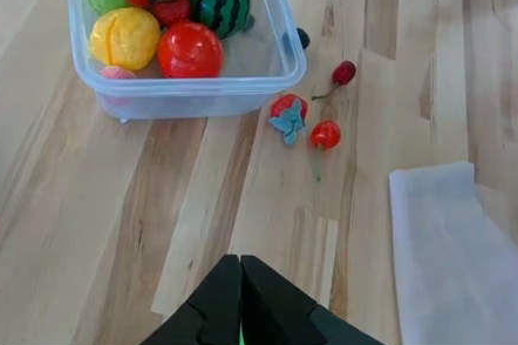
### Tell me whether the small watermelon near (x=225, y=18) is left or right of the yellow lemon in the image.
right

### Horizontally, is the gripper to the left or right of the strawberry near (x=174, y=15) in the frame?
right

### In the image, which vertical direction moves the gripper away from the yellow lemon?
down

